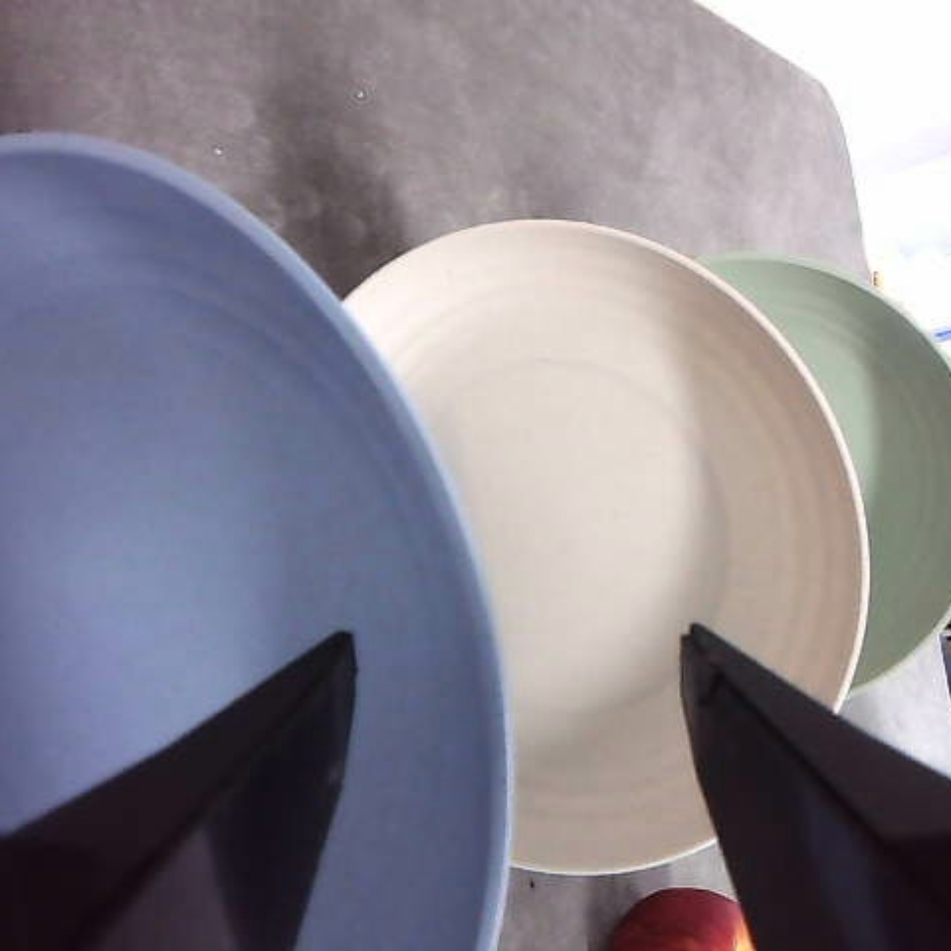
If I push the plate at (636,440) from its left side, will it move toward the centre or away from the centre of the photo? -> Away from the centre.
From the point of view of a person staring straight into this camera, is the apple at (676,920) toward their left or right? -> Left.
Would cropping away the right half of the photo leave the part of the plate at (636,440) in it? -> No.
